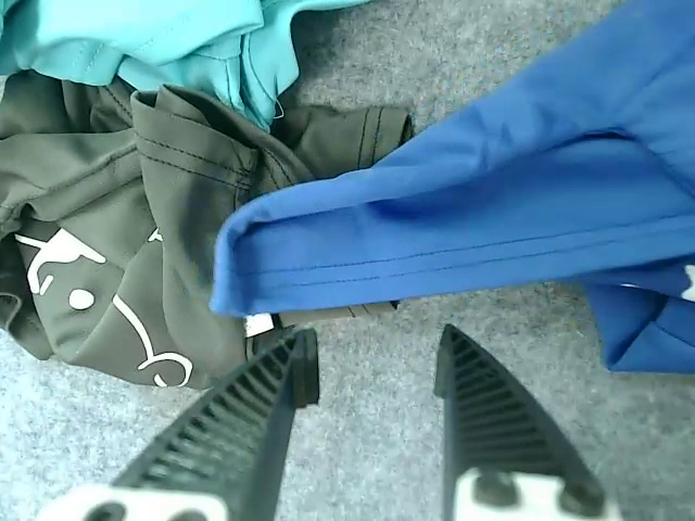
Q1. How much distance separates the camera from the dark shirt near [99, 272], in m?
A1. 0.216 meters

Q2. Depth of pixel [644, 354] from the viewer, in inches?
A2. 8.5 inches

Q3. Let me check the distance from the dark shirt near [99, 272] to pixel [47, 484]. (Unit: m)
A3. 0.144 meters

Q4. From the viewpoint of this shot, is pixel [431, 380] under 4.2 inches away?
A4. no

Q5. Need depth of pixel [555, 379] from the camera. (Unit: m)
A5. 0.233 meters

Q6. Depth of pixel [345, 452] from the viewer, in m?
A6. 0.249 meters

